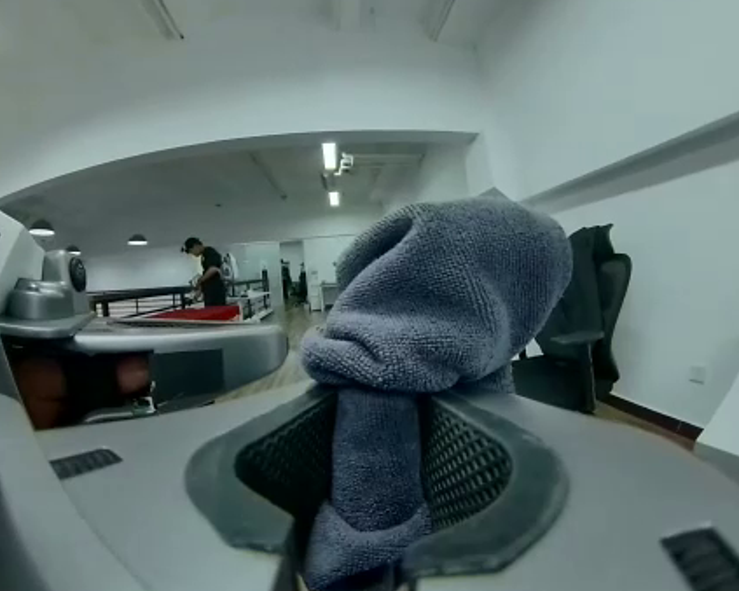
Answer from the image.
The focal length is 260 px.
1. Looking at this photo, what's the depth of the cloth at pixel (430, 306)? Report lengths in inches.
3.5 inches.
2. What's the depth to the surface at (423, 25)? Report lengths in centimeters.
168.2 centimeters.
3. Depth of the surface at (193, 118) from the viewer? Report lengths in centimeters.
160.7 centimeters.
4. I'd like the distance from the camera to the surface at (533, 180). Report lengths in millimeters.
1606 millimeters.
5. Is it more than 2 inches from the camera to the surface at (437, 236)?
Yes.
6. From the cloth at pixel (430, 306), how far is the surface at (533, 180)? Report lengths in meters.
2.092 meters.
